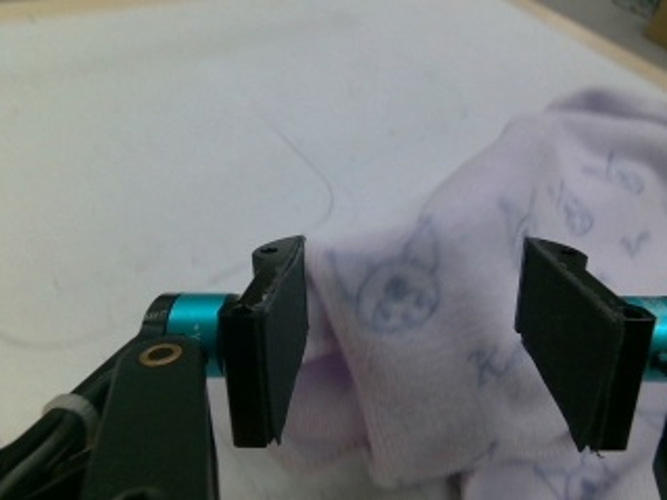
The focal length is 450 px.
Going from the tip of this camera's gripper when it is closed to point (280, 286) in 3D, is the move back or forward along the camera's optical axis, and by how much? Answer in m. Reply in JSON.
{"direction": "back", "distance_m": 0.033}

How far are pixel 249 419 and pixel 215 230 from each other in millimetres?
136

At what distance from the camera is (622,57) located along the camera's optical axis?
0.41m

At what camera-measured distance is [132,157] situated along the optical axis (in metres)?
0.22

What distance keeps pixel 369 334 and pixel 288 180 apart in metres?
0.14

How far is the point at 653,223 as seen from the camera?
7.12 inches

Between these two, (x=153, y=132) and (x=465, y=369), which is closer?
(x=465, y=369)

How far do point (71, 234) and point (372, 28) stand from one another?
270mm

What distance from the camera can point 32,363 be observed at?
0.15 m

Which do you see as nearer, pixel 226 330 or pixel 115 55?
pixel 226 330

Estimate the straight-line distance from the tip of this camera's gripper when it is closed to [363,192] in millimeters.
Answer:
119

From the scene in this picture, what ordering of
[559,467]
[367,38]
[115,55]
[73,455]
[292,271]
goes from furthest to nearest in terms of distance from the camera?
[367,38] → [115,55] → [559,467] → [292,271] → [73,455]

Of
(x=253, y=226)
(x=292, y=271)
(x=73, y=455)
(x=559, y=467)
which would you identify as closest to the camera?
(x=73, y=455)

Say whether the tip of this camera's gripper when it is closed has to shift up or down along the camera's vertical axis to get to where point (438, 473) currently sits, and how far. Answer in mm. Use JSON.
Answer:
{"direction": "down", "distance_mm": 48}

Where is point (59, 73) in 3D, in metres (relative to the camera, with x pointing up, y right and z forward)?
(0.096, -0.148, 0.256)

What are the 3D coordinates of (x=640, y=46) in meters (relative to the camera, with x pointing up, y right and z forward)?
(1.023, 1.544, 2.138)

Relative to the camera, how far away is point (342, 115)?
0.878ft

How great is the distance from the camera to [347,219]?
212 mm

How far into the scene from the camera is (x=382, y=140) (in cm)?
25.7

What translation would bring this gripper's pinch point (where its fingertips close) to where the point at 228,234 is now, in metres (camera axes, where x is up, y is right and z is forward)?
(0.014, -0.063, 0.085)

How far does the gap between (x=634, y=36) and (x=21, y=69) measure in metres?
2.80

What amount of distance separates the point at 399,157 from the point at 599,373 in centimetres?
19.6

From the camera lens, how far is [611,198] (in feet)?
0.60

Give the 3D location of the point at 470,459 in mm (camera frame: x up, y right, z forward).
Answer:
(-50, 33, 106)

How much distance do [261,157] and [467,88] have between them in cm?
16.6

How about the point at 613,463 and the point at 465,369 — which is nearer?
the point at 465,369

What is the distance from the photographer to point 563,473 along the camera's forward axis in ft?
0.37
